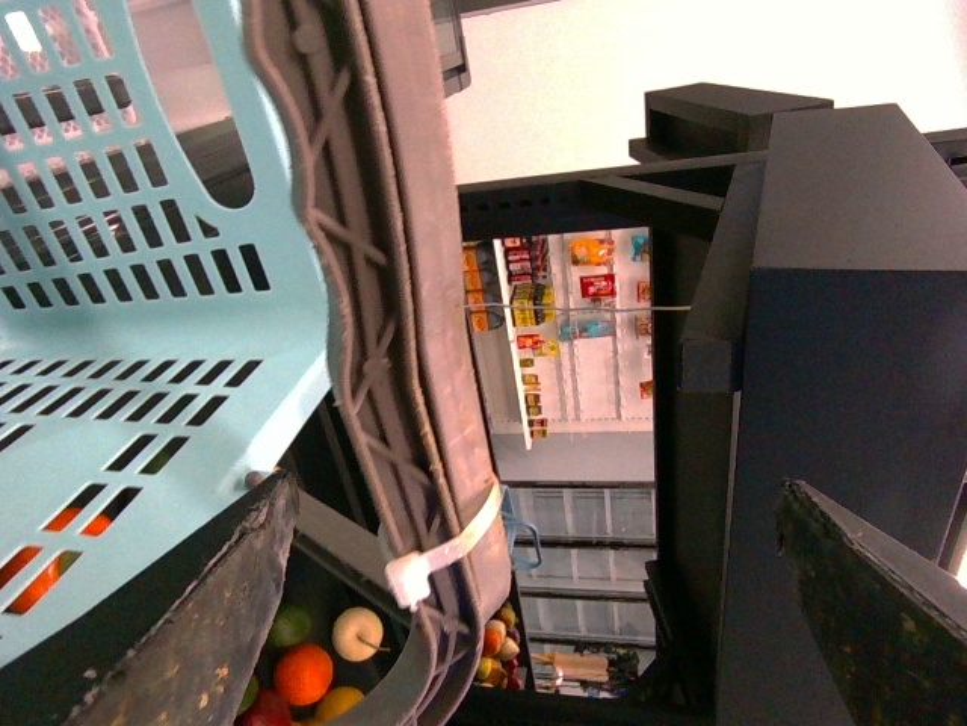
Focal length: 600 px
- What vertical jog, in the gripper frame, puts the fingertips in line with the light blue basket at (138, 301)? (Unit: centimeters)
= down: 5.8
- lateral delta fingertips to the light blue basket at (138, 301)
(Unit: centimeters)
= left: 19.0
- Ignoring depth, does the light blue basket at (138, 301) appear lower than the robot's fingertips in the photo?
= no
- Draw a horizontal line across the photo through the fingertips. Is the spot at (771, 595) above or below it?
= below
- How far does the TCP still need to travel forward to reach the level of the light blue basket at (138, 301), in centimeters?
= 21.4
